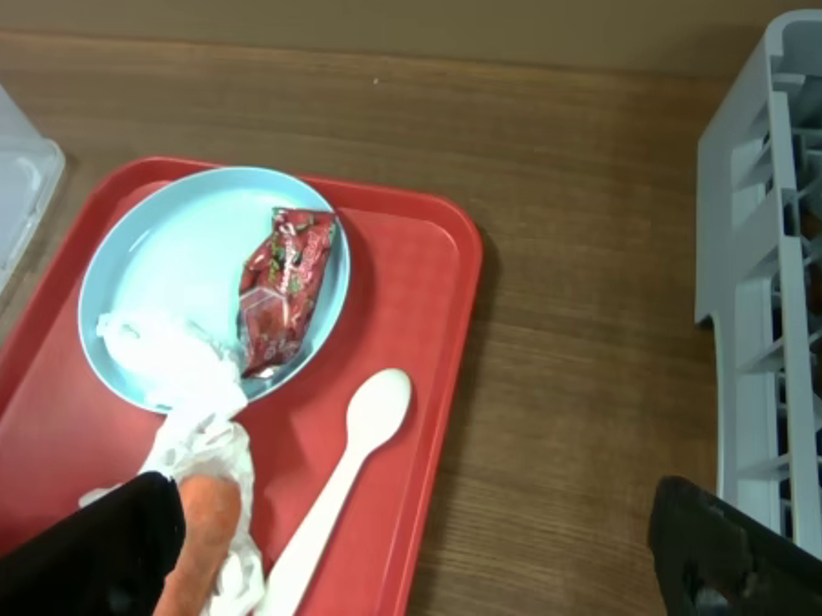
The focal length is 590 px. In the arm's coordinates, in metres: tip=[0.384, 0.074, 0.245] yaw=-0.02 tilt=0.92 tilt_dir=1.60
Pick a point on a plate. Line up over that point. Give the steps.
Plate: pixel (175, 248)
Where the gripper would land: (443, 570)
Offset right in the picture ≈ -0.188 m
Offset up in the picture ≈ 0.207 m
Picture right, in the arm's axes = (cos(yaw), sin(yaw)) = (cos(-0.02), sin(-0.02)) = (1.000, -0.020)
Picture up, in the arm's axes = (-sin(yaw), cos(yaw)) = (0.020, 1.000)
Move = offset right × picture right + offset up × picture up = -0.188 × (1.000, -0.020) + 0.207 × (0.020, 1.000) = (-0.184, 0.211) m
New position = tip + move = (0.384, 0.074) + (-0.184, 0.211) = (0.200, 0.285) m
Length of the move = √((-0.184)² + 0.211²) = 0.280 m
Lined up before the move (within 0.02 m)? 0.280 ≥ 0.02, so no
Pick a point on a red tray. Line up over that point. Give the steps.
Red tray: pixel (50, 441)
Where the gripper would land: (443, 570)
Offset right in the picture ≈ -0.246 m
Offset up in the picture ≈ 0.071 m
Picture right, in the arm's axes = (cos(yaw), sin(yaw)) = (cos(-0.02), sin(-0.02)) = (1.000, -0.020)
Picture up, in the arm's axes = (-sin(yaw), cos(yaw)) = (0.020, 1.000)
Move = offset right × picture right + offset up × picture up = -0.246 × (1.000, -0.020) + 0.071 × (0.020, 1.000) = (-0.245, 0.076) m
New position = tip + move = (0.384, 0.074) + (-0.245, 0.076) = (0.139, 0.150) m
Length of the move = √((-0.245)² + 0.076²) = 0.257 m
Lined up before the move (within 0.02 m)? 0.257 ≥ 0.02, so no
